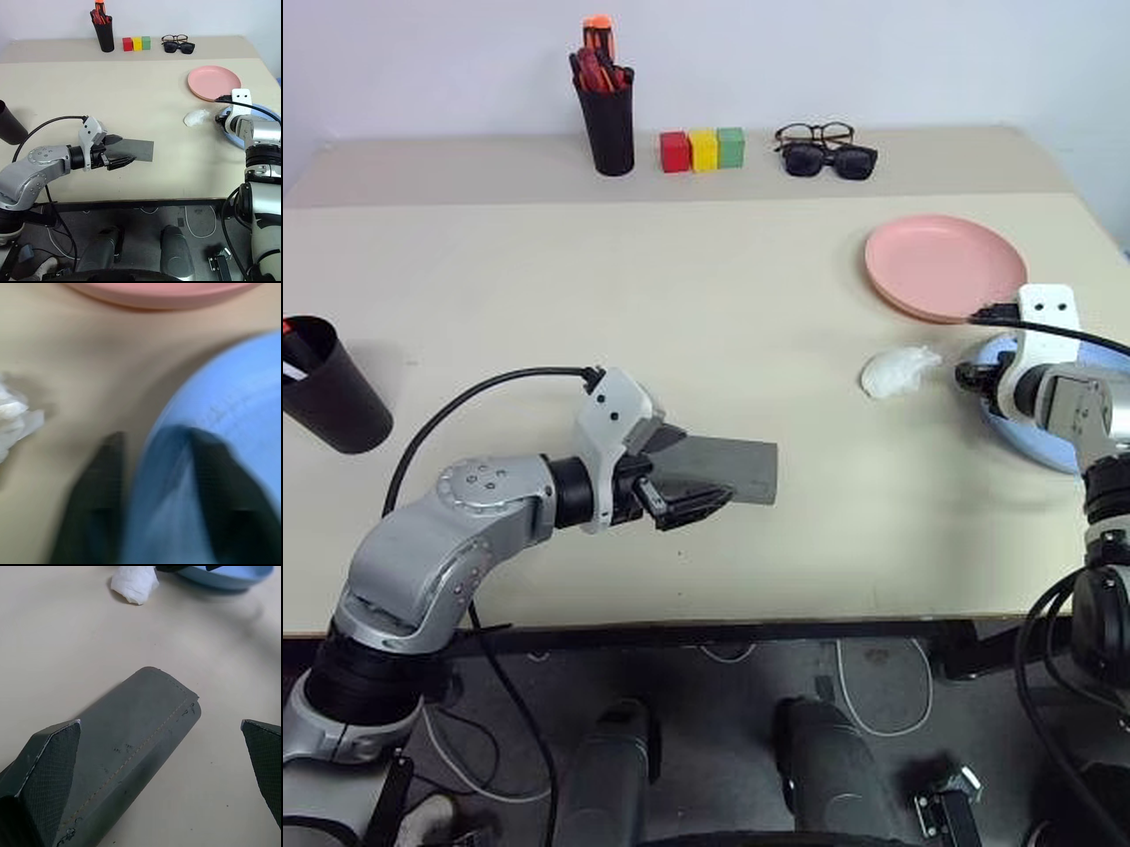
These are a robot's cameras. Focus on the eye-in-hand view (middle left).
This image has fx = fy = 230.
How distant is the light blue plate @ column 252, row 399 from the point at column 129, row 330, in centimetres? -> About 7.1 centimetres.
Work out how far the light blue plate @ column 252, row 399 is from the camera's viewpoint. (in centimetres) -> About 11.4 centimetres.
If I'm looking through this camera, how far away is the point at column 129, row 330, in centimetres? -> About 12.0 centimetres.
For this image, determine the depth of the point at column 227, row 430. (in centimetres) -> About 10.9 centimetres.
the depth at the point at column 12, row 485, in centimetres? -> About 9.7 centimetres.
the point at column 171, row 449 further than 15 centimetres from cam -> No.
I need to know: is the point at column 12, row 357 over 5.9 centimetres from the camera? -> Yes.
